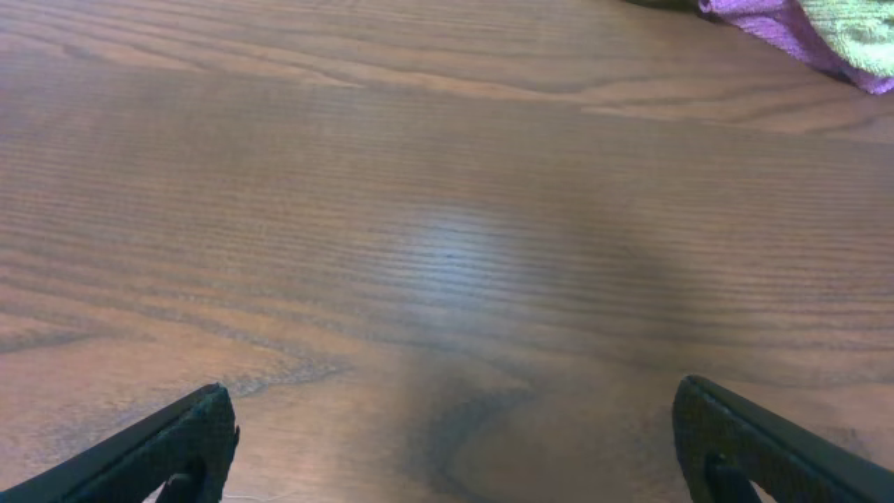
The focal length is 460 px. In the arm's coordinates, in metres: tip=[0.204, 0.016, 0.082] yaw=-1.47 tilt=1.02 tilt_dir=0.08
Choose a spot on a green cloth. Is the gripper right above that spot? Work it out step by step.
Green cloth: pixel (852, 23)
Going straight down, the gripper lands at: (433, 476)
Gap right in the picture ≈ 0.256 m
Gap up in the picture ≈ 0.251 m
Picture right, in the arm's axes = (cos(yaw), sin(yaw)) = (cos(-1.47), sin(-1.47)) = (0.101, -0.995)
Picture up, in the arm's axes = (-sin(yaw), cos(yaw)) = (0.995, 0.101)
Move = gap right * picture right + gap up * picture up = 0.256 * (0.101, -0.995) + 0.251 * (0.995, 0.101) = (0.276, -0.229) m
Target = tip + move = (0.204, 0.016) + (0.276, -0.229) = (0.480, -0.213) m
Distance to move = sqrt(0.276^2 + (-0.229)^2) = 0.359 m
Lined up (within 0.02 m)? 0.359 >= 0.02, so no
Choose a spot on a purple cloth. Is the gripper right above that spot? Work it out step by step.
Purple cloth: pixel (774, 20)
Going straight down, the gripper lands at: (433, 476)
Gap right in the picture ≈ 0.241 m
Gap up in the picture ≈ 0.296 m
Picture right, in the arm's axes = (cos(yaw), sin(yaw)) = (cos(-1.47), sin(-1.47)) = (0.101, -0.995)
Picture up, in the arm's axes = (-sin(yaw), cos(yaw)) = (0.995, 0.101)
Move = gap right * picture right + gap up * picture up = 0.241 * (0.101, -0.995) + 0.296 * (0.995, 0.101) = (0.319, -0.210) m
Target = tip + move = (0.204, 0.016) + (0.319, -0.210) = (0.523, -0.194) m
Distance to move = sqrt(0.319^2 + (-0.210)^2) = 0.382 m
Lined up (within 0.02 m)? 0.382 >= 0.02, so no
